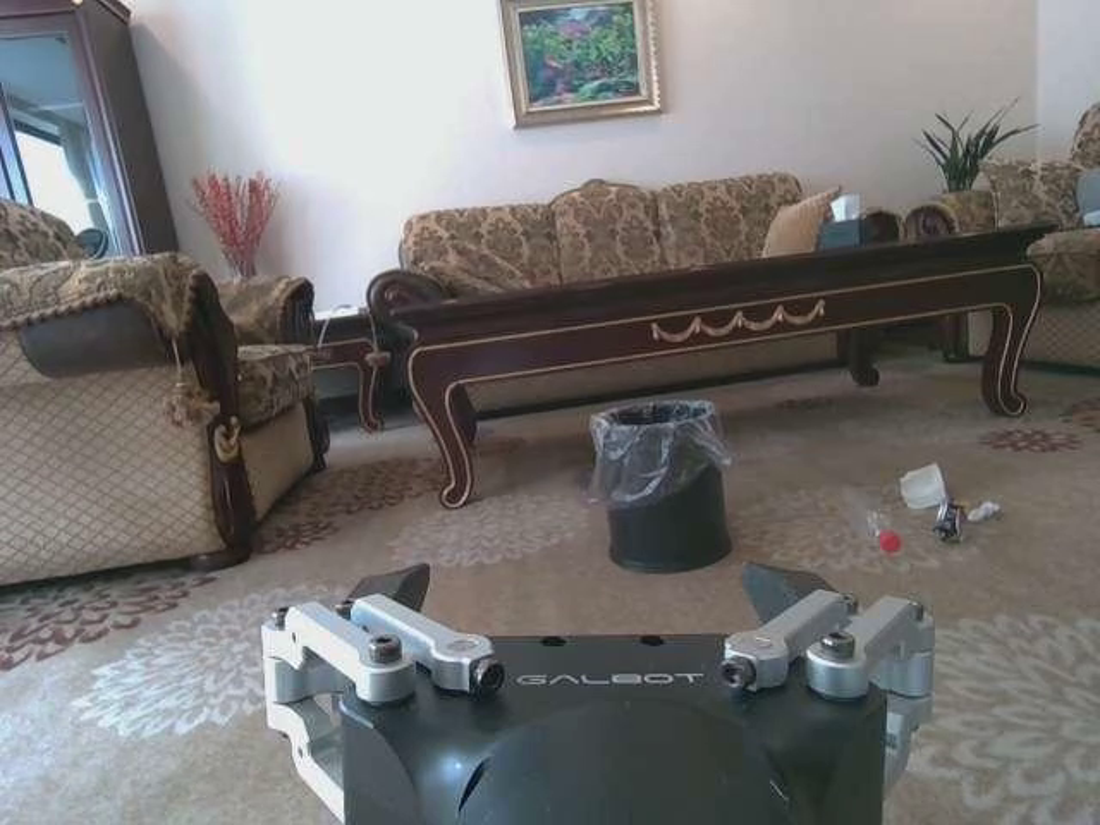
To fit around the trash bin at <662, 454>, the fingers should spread 0.23 meters.
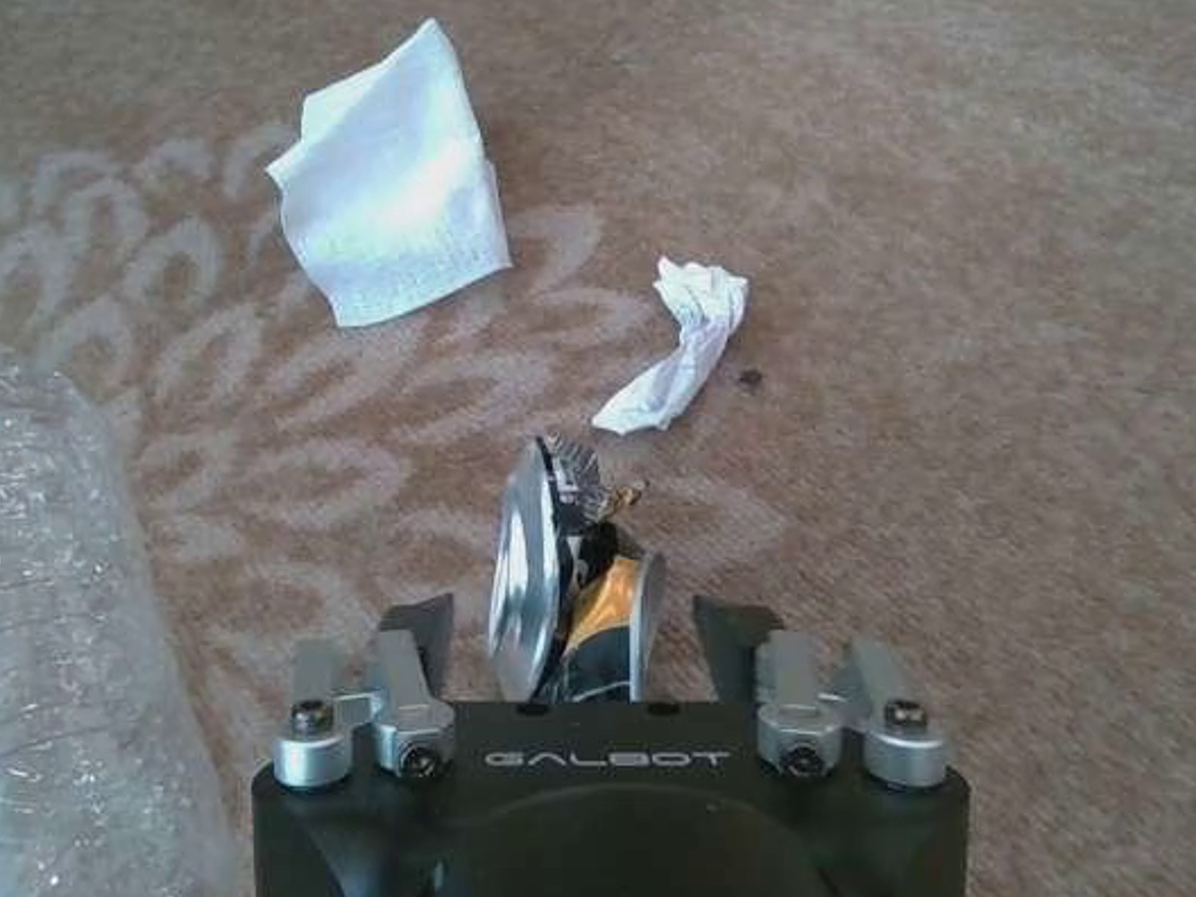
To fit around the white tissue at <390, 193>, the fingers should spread 0.08 meters.
